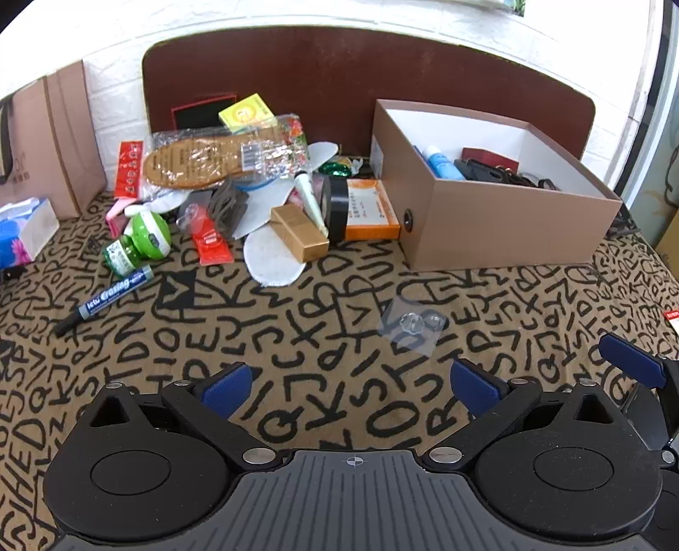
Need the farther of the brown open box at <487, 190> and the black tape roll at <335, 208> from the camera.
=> black tape roll
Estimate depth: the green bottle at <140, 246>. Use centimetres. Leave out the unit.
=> 28.7
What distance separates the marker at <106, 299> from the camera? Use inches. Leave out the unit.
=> 10.2
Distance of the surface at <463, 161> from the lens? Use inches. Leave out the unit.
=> 17.3
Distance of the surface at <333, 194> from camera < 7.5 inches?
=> No
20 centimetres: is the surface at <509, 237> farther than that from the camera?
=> Yes
